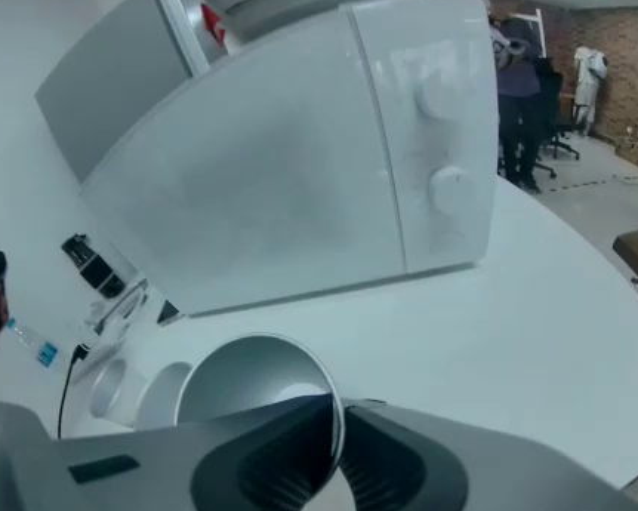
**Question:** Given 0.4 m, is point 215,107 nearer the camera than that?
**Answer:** yep

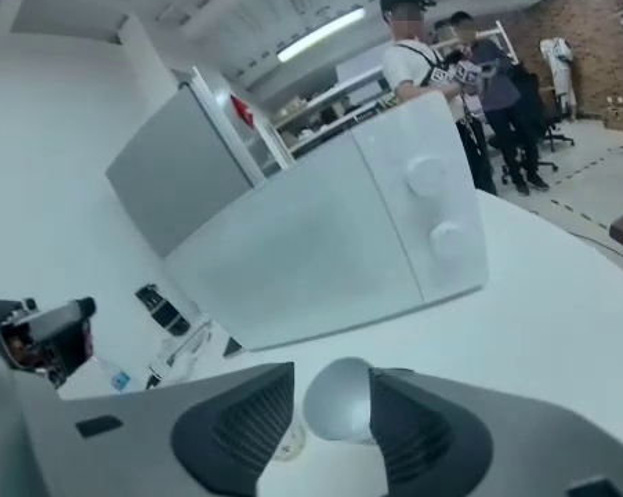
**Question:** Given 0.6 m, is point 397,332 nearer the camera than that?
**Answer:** yep

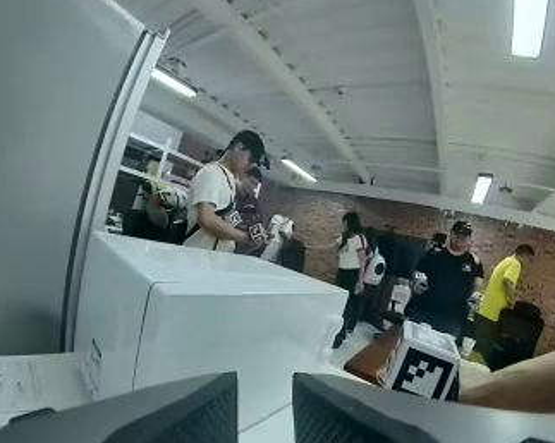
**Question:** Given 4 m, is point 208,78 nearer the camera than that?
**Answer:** yep

